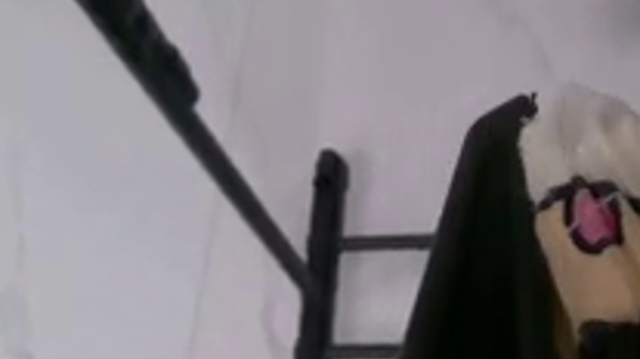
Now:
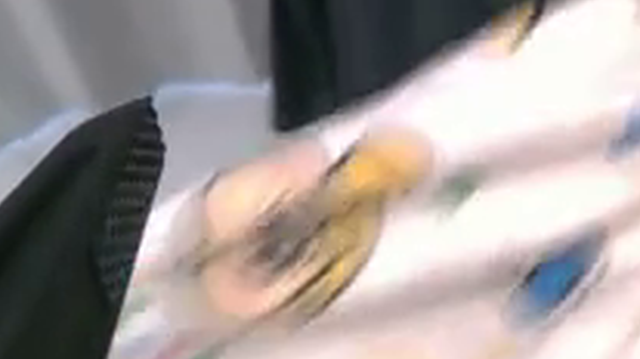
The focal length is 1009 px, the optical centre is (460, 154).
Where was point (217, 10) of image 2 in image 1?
out of view
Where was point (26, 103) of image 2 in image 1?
out of view
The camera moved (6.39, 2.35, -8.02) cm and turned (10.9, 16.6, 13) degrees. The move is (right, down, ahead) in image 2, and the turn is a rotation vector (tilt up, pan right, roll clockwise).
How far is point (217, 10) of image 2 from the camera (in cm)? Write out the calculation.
Same point in image 1: out of view, so can't triangulate
Depth: about 149.2 cm
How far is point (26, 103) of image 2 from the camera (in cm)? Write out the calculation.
Same point in image 1: out of view, so can't triangulate
Depth: about 153.2 cm
